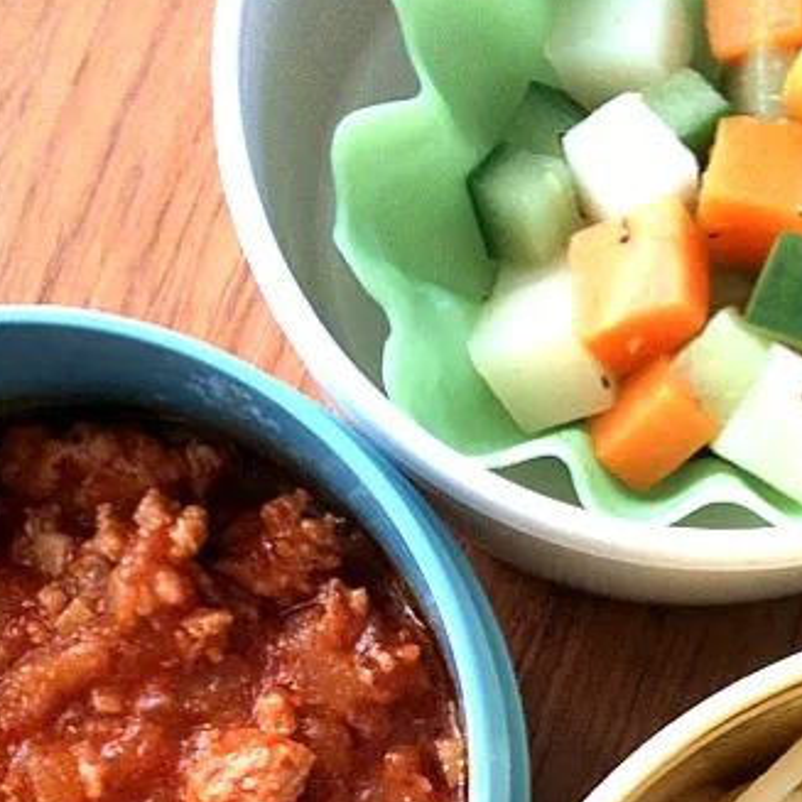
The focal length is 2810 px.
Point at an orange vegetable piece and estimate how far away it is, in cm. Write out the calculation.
Position in the image: (638, 285)
Edge pixels: (611, 371), (668, 197)
Size in pixels = sqrt((668 - 611)^2 + (371 - 197)^2) = 183 px
True size ≈ 1.7 cm
Depth = focal length * true size / size in pixels = 2810 * 1.7 / 183 = 26.1 cm
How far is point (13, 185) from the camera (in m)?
0.28
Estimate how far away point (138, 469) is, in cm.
25.9
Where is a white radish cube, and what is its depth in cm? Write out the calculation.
Position in the image: (538, 351)
Edge pixels: (508, 268), (565, 423)
Size in pixels = sqrt((565 - 508)^2 + (423 - 268)^2) = 165 px
True size ≈ 1.5 cm
Depth = focal length * true size / size in pixels = 2810 * 1.5 / 165 = 25.5 cm
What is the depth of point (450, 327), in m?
0.27
